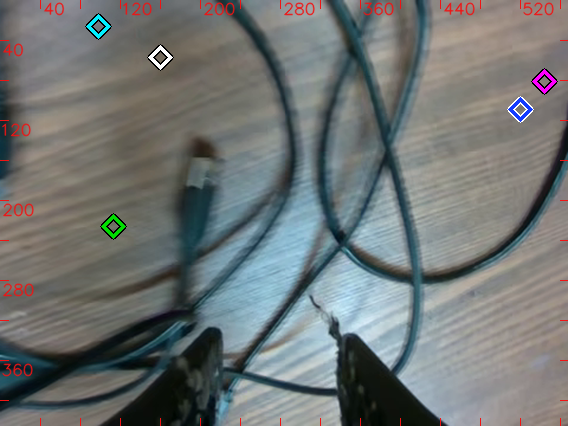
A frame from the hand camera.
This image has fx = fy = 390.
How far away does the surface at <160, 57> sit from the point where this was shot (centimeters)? About 14.2 cm.
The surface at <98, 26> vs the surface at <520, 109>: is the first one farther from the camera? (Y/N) N.
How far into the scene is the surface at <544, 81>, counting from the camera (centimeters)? About 16.8 cm.
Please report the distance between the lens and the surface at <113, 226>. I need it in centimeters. About 17.0 cm.
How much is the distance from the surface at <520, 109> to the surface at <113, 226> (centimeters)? About 19.0 cm.
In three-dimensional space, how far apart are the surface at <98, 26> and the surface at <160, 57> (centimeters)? About 2.2 cm.
